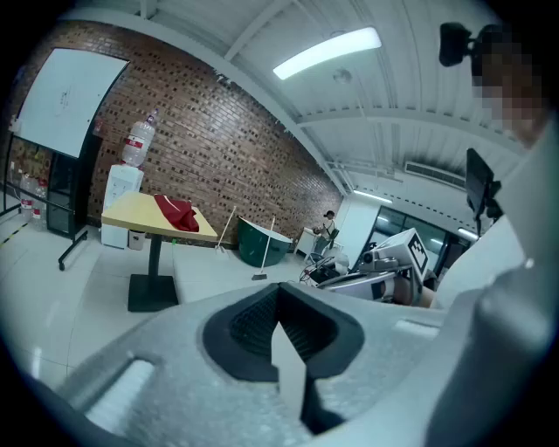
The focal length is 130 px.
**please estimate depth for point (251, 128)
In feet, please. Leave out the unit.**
5.9

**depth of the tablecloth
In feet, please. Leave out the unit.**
2.3

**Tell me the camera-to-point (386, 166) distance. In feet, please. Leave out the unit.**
7.6

